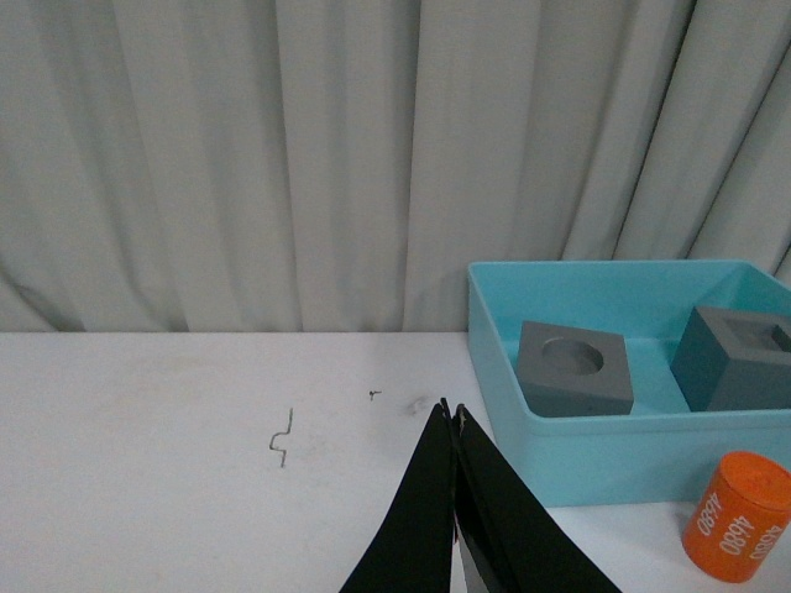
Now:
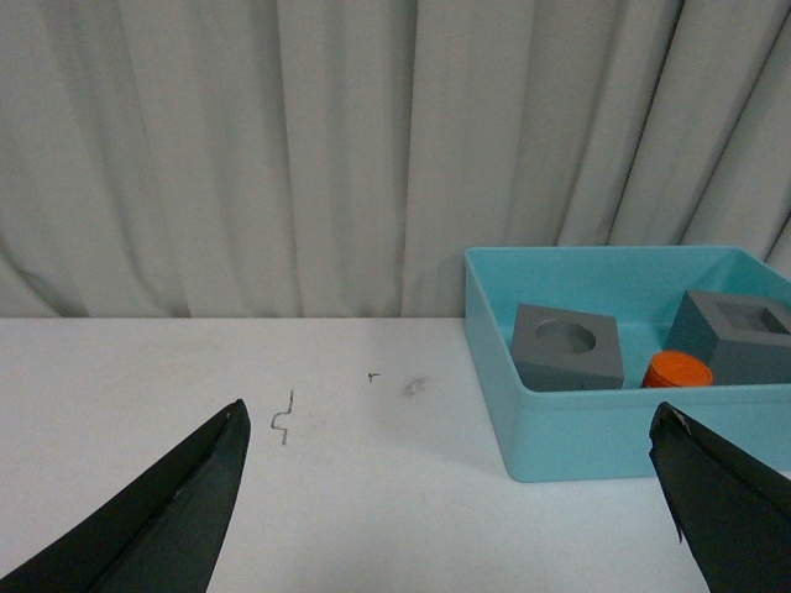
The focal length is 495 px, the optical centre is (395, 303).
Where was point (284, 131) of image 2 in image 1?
[284, 144]
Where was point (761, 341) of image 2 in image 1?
[774, 361]
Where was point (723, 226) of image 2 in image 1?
[732, 240]
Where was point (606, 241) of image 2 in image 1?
[612, 255]
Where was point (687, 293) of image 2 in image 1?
[696, 309]
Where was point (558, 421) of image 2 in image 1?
[565, 447]
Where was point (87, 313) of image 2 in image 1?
[83, 327]
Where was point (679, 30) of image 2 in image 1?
[687, 41]
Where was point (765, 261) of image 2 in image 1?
[774, 275]
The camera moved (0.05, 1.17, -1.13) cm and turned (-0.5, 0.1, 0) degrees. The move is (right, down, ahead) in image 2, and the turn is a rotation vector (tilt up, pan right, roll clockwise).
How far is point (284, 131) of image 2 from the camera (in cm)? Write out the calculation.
Match in image 1: (284, 144)
Lens distortion: small
Without the rotation = (284, 144) rotated by (0.5, -0.1, 0) degrees = (283, 139)
Parallax in y = 139 - 131 = 8 px, too small to triangulate
Estimated depth: about 46.5 cm
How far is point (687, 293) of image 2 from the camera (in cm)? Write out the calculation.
Match in image 1: (696, 309)
Lens distortion: small
Without the rotation = (696, 309) rotated by (0.5, -0.1, 0) degrees = (695, 305)
Parallax in y = 305 - 293 = 12 px
Pixels from centre = 305 - 303 = 2 px
Depth = (focal length * move down - pixels from centre * move ahead) / parallax = (495 * 1.17 - 2 * (-1.13)) / 12 = (579.15 - (-2.26)) / 12 = 581.41 / 12 = 48.5 cm
